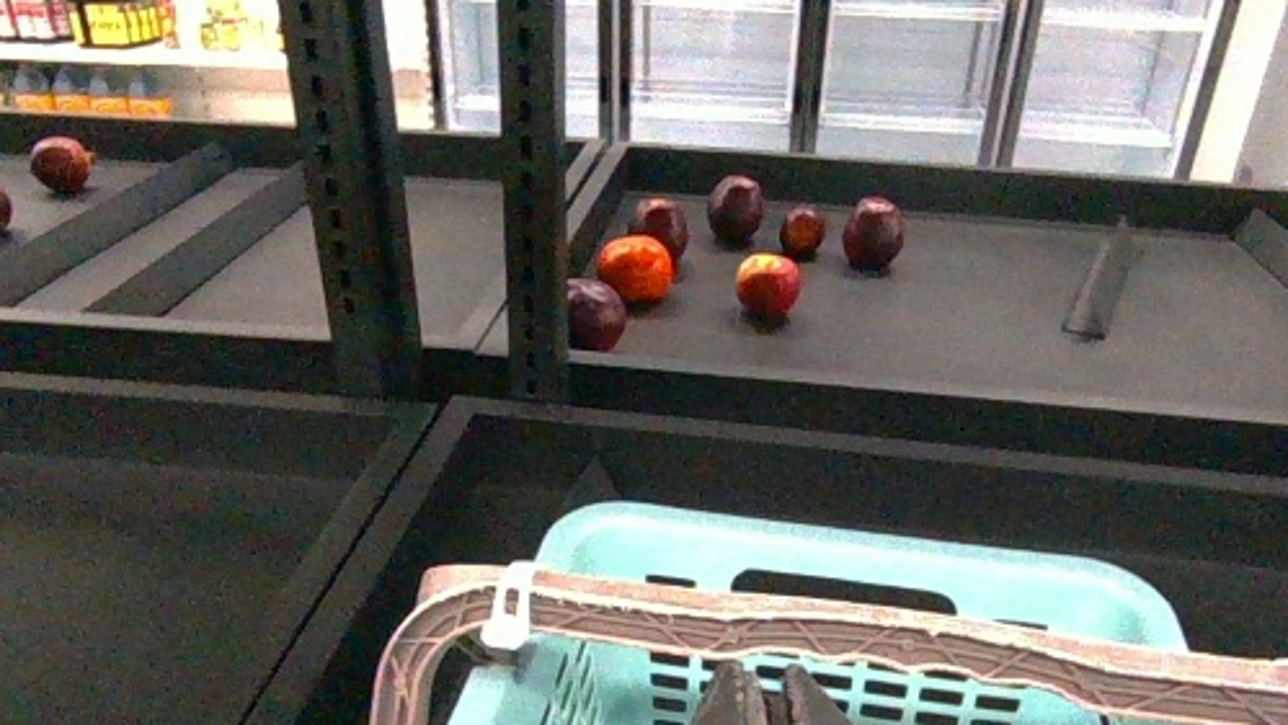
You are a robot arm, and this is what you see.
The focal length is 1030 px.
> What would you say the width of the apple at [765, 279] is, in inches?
2.9 in
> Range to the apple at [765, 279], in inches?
46.3 in
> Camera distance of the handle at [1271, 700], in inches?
10.1 in
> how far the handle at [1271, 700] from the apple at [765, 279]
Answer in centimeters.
96.2 cm
